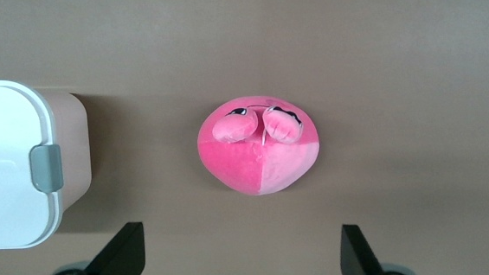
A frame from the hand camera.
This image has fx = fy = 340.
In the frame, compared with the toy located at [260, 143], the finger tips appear lower.
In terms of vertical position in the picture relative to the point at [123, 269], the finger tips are further up.
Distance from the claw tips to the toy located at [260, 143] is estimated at 0.29 metres.
